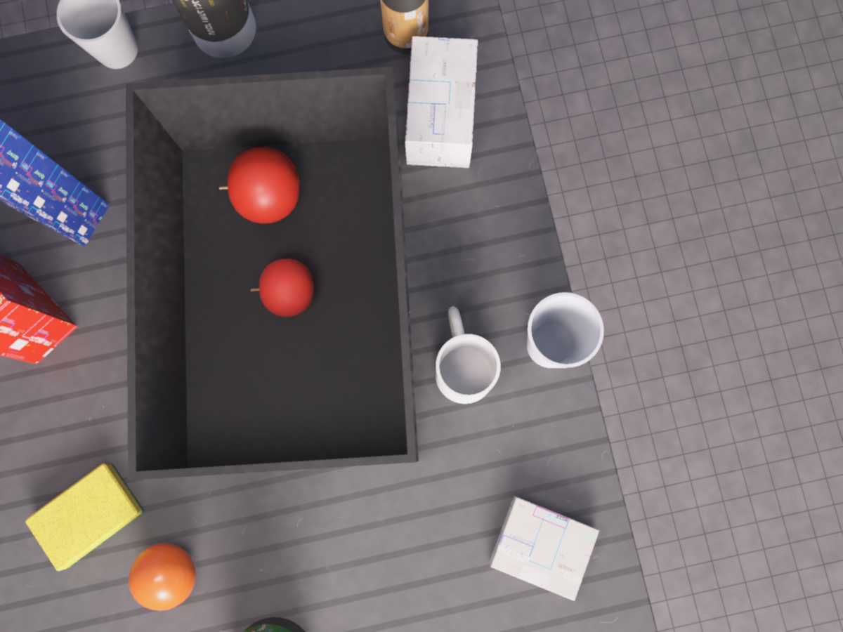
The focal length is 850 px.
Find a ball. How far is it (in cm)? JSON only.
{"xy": [162, 576], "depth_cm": 85.5}
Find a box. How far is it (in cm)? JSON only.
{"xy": [441, 102], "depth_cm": 92.6}
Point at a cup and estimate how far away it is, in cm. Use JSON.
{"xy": [564, 331], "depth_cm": 95.3}
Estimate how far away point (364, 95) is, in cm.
87.5
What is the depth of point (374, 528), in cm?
92.5
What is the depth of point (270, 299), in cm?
90.8
